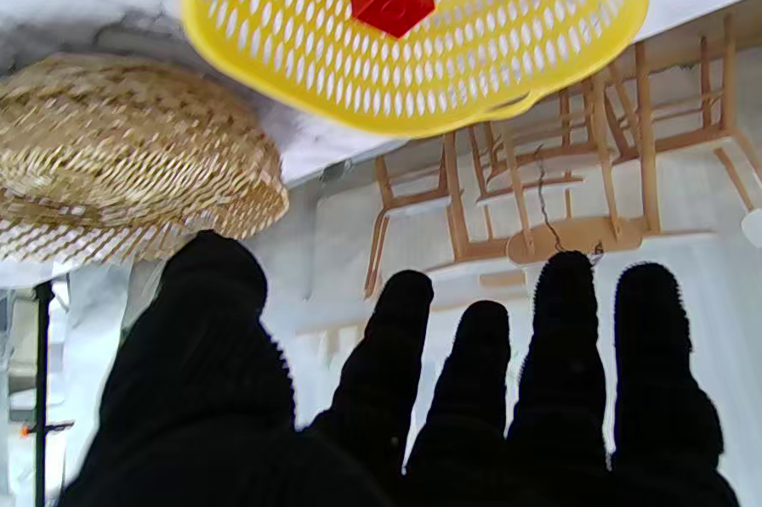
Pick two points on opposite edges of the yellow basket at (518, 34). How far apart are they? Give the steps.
Physical span ≈ 18.5 cm
Edges: (183, 16), (644, 16)
Apparent span = 644 − 183 = 461 px
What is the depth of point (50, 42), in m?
0.27
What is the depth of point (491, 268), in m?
0.66
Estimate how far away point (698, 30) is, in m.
0.64
